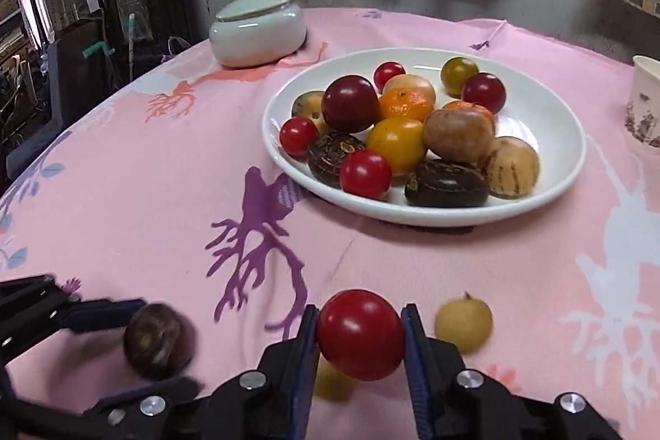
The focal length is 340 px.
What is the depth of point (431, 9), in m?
0.86
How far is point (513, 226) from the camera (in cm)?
20.4
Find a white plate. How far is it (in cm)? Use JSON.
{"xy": [536, 116], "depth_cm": 26.8}
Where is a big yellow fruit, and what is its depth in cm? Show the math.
Location: (396, 139)
Endpoints: (380, 121), (421, 162)
Size in pixels = sqrt((421 - 380)^2 + (162 - 121)^2) = 58 px
True size: about 3.6 cm
Depth = focal length * true size / size in pixels = 340 * 3.6 / 58 = 21.1 cm
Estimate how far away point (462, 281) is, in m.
0.18
